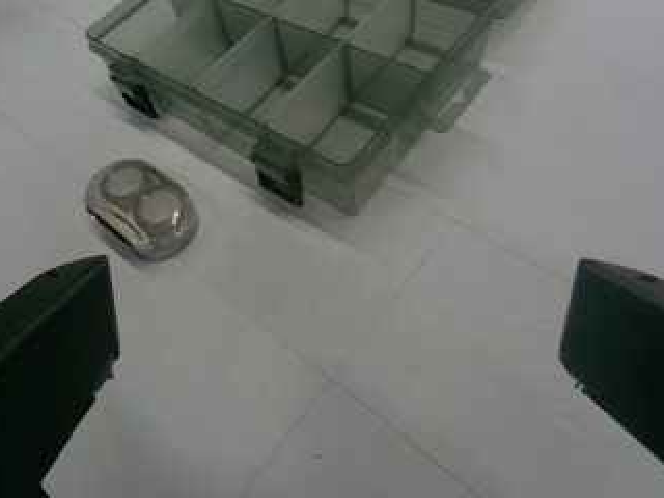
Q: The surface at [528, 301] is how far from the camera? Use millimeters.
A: about 194 mm
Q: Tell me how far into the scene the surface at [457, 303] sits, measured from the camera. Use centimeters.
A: about 19.6 cm
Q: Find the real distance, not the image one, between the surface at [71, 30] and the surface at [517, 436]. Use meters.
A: about 0.394 m
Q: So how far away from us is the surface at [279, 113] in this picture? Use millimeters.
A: about 207 mm
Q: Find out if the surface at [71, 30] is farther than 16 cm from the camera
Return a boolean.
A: true
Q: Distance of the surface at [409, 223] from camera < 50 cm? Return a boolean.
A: true
